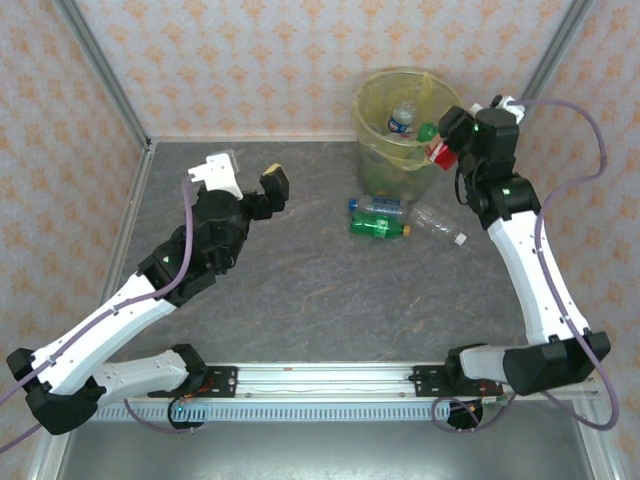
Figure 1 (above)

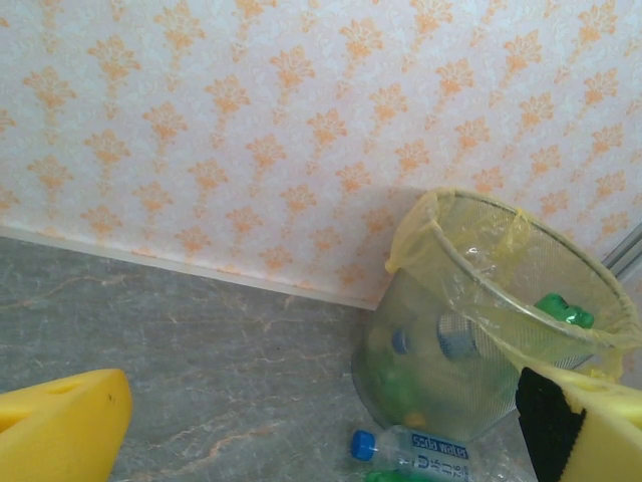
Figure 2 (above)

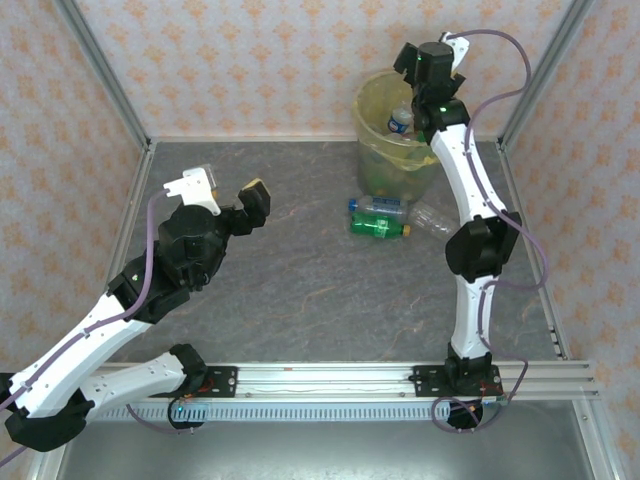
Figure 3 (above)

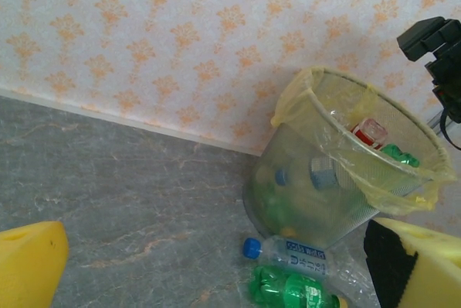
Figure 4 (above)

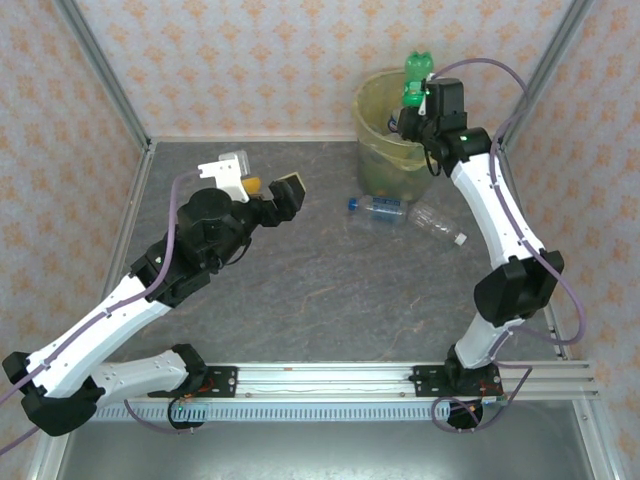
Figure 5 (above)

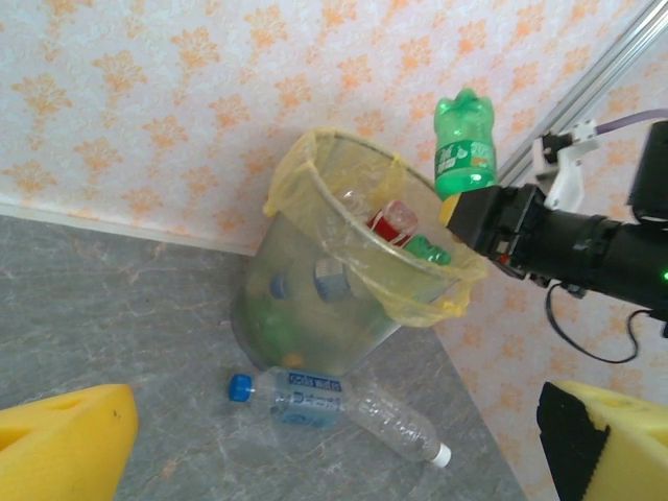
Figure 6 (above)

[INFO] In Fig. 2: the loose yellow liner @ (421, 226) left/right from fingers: 11.4 centimeters right
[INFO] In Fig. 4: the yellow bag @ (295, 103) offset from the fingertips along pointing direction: 38.8 centimeters
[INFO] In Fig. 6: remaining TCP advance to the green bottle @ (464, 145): 34.5 centimeters
